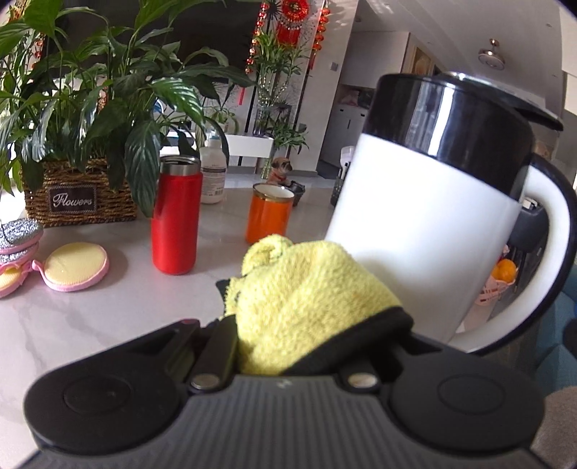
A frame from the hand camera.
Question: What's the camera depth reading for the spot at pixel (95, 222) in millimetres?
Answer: About 412 mm.

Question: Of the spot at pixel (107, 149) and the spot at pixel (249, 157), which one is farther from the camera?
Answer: The spot at pixel (249, 157).

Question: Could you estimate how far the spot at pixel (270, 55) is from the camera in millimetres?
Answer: About 1834 mm.

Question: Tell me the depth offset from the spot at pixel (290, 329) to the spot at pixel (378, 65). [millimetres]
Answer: About 2914 mm.

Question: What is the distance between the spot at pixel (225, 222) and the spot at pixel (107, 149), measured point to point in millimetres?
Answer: About 293 mm.

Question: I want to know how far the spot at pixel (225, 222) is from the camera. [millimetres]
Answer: About 544 mm.

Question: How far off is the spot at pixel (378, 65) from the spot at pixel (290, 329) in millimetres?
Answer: About 4036 mm.

